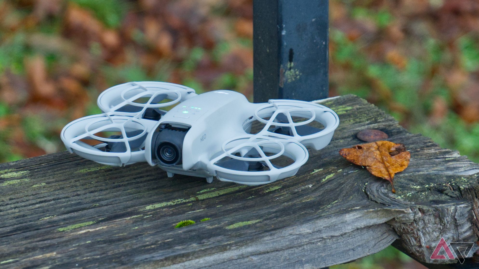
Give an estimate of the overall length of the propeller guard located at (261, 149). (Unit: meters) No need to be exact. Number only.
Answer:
0.06
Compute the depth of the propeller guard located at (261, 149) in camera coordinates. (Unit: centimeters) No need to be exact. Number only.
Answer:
47
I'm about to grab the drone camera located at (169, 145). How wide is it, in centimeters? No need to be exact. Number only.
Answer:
2
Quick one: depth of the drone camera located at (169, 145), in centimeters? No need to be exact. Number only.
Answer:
45
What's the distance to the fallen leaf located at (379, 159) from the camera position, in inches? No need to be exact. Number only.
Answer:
19
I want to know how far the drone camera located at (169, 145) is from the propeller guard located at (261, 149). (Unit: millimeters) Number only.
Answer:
57
